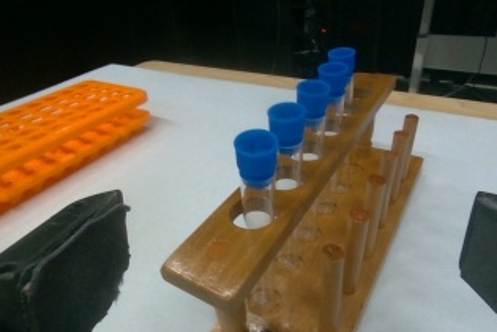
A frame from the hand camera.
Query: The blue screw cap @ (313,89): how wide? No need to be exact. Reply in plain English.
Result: A grasp on the blue screw cap @ (313,89) requires a jaw opening of about 14 mm.
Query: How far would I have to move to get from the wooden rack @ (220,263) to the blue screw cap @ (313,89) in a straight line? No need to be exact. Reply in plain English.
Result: Measured point to point, the wooden rack @ (220,263) and the blue screw cap @ (313,89) are 96 mm apart.
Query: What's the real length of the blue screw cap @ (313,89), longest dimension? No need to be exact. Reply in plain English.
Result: The length of the blue screw cap @ (313,89) is about 20 mm.
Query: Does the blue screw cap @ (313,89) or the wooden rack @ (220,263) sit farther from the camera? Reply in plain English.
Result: Looking at the blue screw cap @ (313,89) and the wooden rack @ (220,263), the one further back is the blue screw cap.
